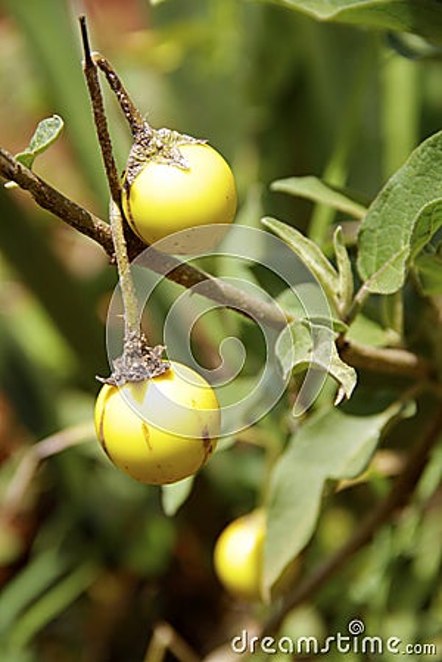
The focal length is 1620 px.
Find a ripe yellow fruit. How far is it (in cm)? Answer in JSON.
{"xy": [159, 425], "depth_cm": 33.8}
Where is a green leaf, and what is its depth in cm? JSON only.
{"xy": [310, 478], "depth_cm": 44.3}
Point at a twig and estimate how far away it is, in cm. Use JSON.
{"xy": [99, 115], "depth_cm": 33.3}
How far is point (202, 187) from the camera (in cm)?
33.8
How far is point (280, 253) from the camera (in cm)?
46.1
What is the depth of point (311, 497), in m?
0.441
